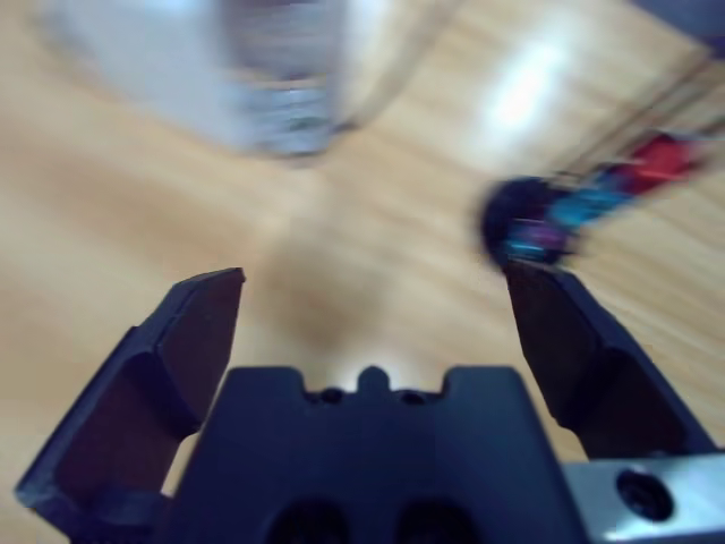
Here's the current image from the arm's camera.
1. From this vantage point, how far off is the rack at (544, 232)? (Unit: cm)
The depth is 27.0 centimeters.
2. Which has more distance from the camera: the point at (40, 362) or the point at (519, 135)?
The point at (519, 135) is the more distant one.
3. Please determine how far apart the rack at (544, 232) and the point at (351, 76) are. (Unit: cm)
My estimate is 25.6 centimeters.
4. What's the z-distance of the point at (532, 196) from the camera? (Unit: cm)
It's roughly 34.0 centimeters from the lens.
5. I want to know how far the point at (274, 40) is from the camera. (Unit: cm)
Roughly 19.3 centimeters.
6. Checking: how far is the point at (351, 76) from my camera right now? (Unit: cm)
Estimated at 35.7 centimeters.
